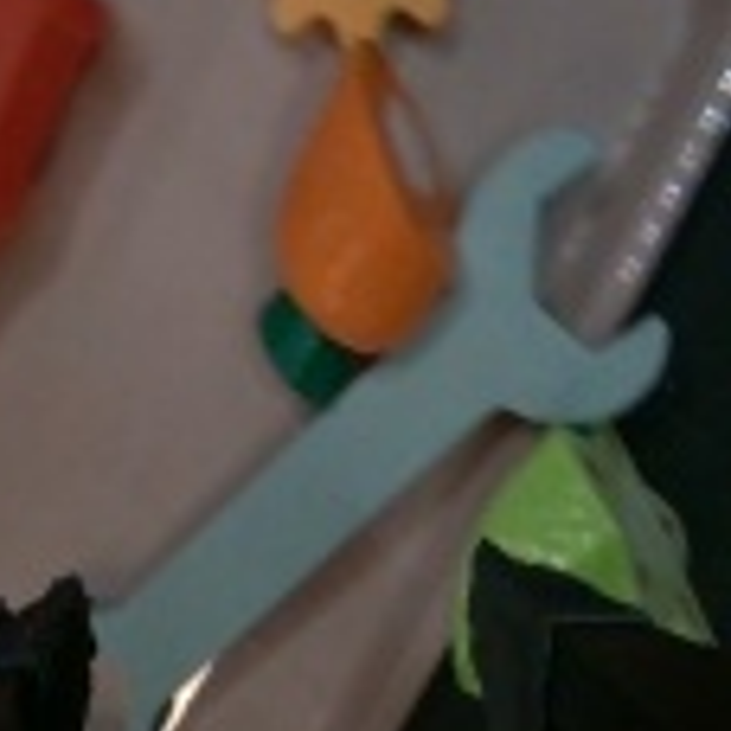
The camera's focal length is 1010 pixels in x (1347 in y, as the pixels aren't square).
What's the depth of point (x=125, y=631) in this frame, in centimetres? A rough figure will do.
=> Looks like 27 centimetres.
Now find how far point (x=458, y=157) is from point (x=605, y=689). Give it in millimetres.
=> Estimated: 169 millimetres.
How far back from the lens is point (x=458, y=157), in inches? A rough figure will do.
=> Close to 10 inches.
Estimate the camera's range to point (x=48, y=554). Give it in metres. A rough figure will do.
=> It's about 0.29 metres away.
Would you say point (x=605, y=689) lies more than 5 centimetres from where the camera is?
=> Yes.
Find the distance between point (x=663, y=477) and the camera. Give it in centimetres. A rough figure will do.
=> 26 centimetres.
